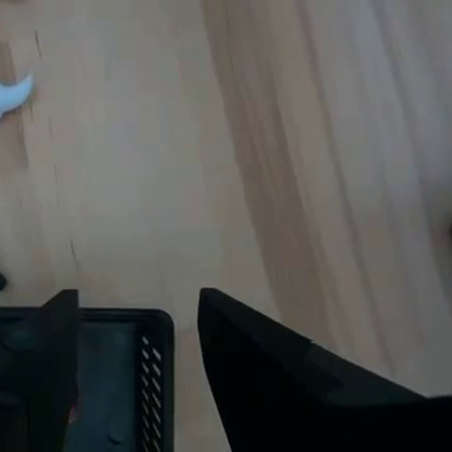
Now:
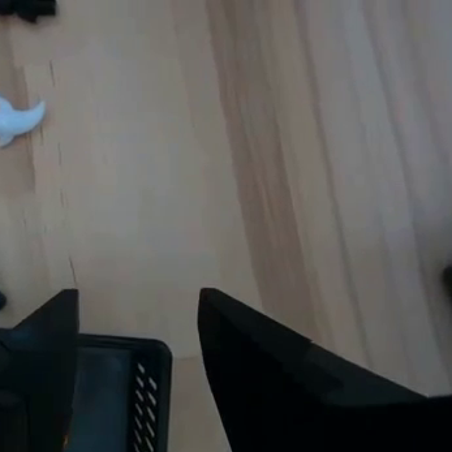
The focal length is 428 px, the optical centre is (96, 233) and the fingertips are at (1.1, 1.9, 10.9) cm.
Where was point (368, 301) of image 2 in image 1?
[374, 260]
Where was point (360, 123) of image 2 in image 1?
[359, 75]
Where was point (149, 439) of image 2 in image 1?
[156, 410]
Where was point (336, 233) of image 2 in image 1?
[339, 193]
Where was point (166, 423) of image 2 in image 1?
[171, 394]
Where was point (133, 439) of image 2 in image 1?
[141, 411]
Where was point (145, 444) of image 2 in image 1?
[152, 415]
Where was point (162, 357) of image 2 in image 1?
[164, 327]
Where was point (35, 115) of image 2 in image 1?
[23, 90]
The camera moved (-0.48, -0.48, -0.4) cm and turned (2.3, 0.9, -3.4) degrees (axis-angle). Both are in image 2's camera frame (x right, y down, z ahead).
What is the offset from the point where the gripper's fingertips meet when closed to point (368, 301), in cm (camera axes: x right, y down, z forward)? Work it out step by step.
Match in image 1: (374, 260)
Lens distortion: small
Without the rotation = (374, 260) rotated by (-2.3, -0.9, 3.4) degrees = (363, 293)
Shift in y = 293 - 301 = -8 px, too small to triangulate
Depth ≈ 22.9 cm
Right of the camera ≈ 14.7 cm
Down from the camera ≈ 3.7 cm
From the fingertips = (right, down, depth) - fingertips = (14.7, 3.7, 22.9) - (1.1, 1.9, 10.9) = (13.6, 1.8, 12.0) cm
Would closing now pinch that exact spot? no
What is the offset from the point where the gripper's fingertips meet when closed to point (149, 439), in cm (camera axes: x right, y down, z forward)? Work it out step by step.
Match in image 1: (156, 410)
Lens distortion: small
Without the rotation = (156, 410) rotated by (-2.3, -0.9, 3.4) degrees = (139, 433)
Shift in x = 139 - 149 = -10 px
Pixels from centre = 139 - 96 = 43 px
Depth = (focal length × move right - pixels from centre × move ahead) / shift = (428 × (-0.48) - 43 × (-0.4)) / (-10) = (-205.44 - (-17.2)) / (-10) = -188.24 / (-10) = 18.8 cm
Right of the camera = (x - centre x) × depth / focal length = (149 - 96) × 18.8 / 428 = 2.3 cm
Down from the camera = (y - centre y) × depth / focal length = (439 - 233) × 18.8 / 428 = 9.0 cm
From the fingertips = (right, down, depth) - fingertips = (2.3, 9.0, 18.8) - (1.1, 1.9, 10.9) = (1.2, 7.1, 7.9) cm
Would closing now pinch that exact spot? no
